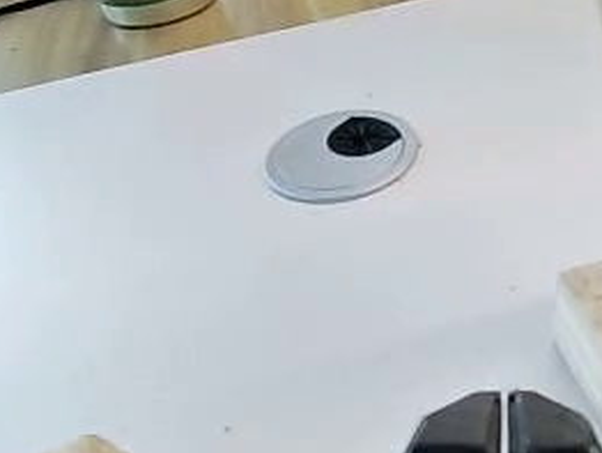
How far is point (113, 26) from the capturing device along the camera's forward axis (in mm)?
487

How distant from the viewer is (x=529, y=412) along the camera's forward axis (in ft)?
0.254

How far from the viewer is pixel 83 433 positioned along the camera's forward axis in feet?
0.672

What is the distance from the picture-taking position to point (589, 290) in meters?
0.149

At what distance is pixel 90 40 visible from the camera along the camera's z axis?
477 mm

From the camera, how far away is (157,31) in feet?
1.541

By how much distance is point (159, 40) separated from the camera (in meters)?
0.458

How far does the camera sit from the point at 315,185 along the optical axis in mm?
272
